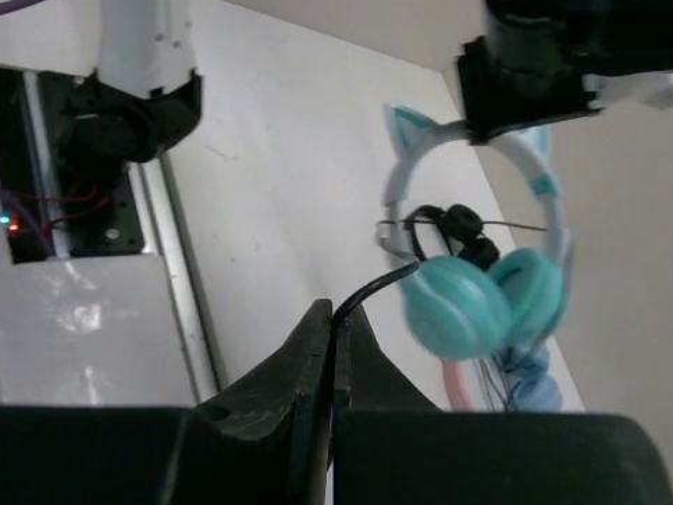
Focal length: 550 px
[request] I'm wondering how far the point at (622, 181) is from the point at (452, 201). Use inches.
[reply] 11 inches.
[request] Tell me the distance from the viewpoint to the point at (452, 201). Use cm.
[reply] 97 centimetres.
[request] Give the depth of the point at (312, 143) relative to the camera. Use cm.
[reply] 78 centimetres.
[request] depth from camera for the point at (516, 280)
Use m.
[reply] 0.46 metres.
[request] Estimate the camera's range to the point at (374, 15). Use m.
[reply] 0.92 metres.
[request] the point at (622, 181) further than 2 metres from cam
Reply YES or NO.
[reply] NO.
